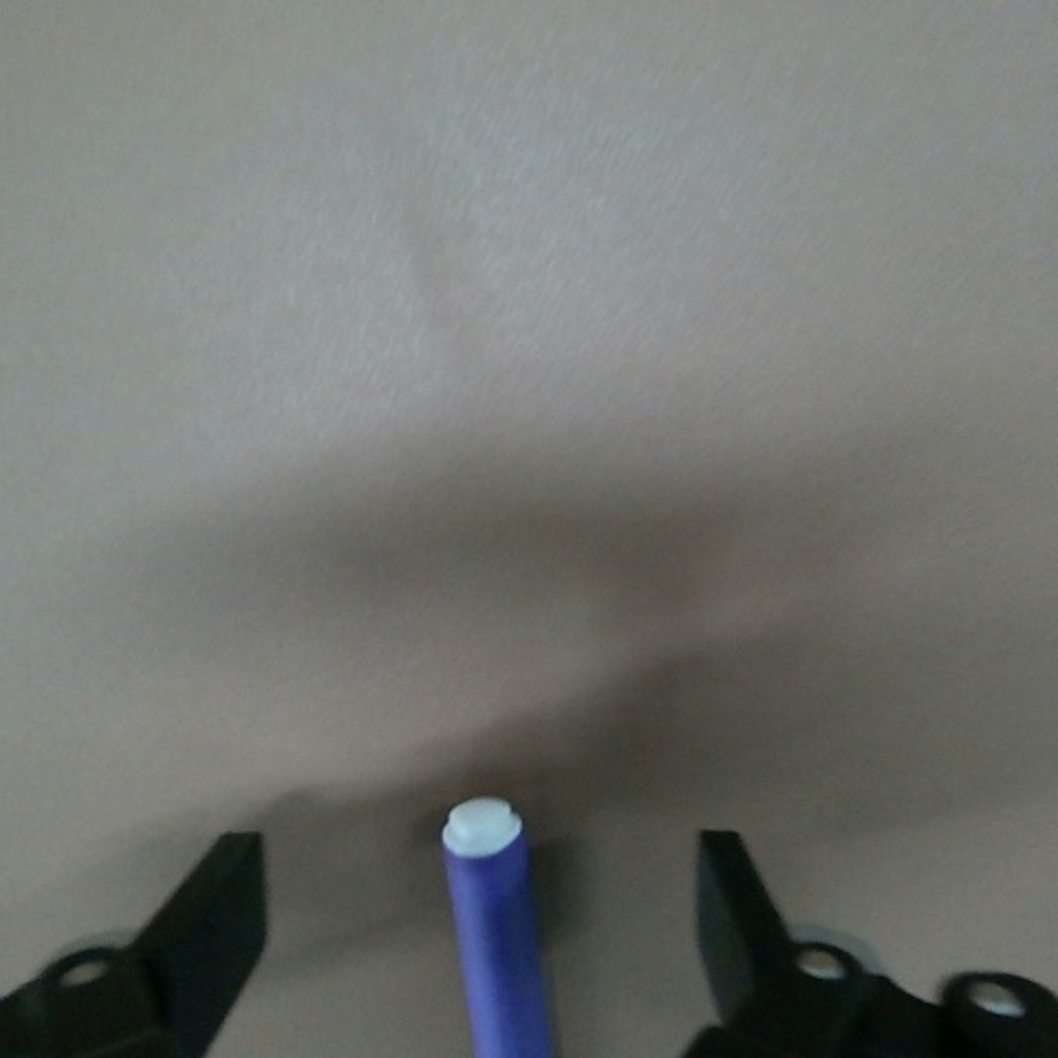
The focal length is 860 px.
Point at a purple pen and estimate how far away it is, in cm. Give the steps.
Location: (494, 924)
Edge pixels: (456, 935), (537, 924)
Size in the image = sqrt((537 - 456)^2 + (935 - 924)^2) = 82 px
True size ≈ 1.5 cm
Distance from the camera = focal length * true size / size in the image = 860 * 1.5 / 82 = 15.7 cm
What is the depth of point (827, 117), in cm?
14.0
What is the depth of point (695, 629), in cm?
15.6
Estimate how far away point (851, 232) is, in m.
0.143
